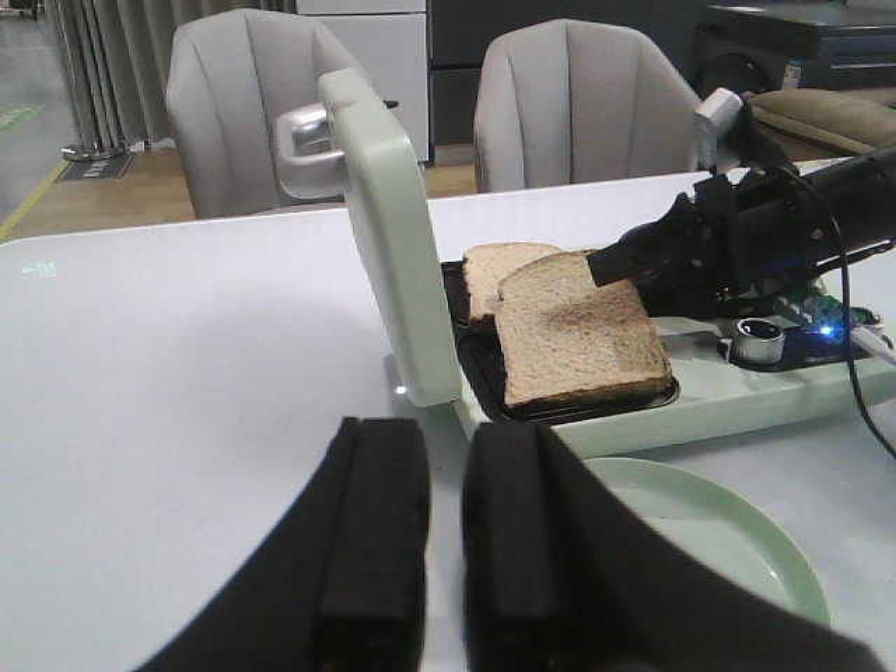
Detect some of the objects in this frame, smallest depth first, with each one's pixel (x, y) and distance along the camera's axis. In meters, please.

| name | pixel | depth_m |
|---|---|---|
| green plate | [714, 525] | 0.424 |
| gray chair | [559, 101] | 1.444 |
| gray chair | [233, 73] | 1.617 |

